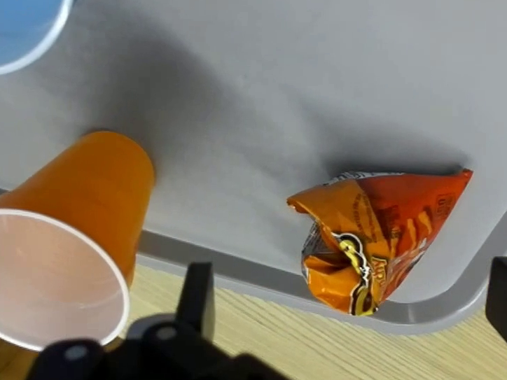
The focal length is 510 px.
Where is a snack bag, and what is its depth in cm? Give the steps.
Location: (384, 231)
Endpoints: (379, 175), (385, 301)
Size in pixels = sqrt((385 - 379)^2 + (301 - 175)^2) = 126 px
Physical size ≈ 7.5 cm
Depth = focal length * physical size / size in pixels = 510 * 7.5 / 126 = 30.4 cm
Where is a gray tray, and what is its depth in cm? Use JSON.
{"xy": [349, 52], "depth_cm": 28.8}
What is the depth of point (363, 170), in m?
0.328
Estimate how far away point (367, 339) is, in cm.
41.8
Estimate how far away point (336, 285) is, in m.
0.304
